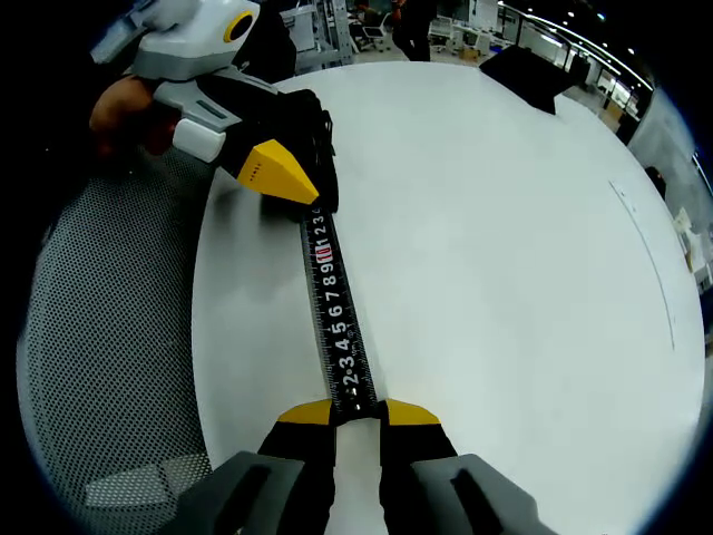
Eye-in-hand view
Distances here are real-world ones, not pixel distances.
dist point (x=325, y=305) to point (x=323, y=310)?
3 mm.
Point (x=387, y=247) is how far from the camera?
161 mm.
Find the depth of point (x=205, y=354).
141 mm.
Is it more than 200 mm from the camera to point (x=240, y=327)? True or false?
False.
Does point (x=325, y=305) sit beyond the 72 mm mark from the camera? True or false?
True.
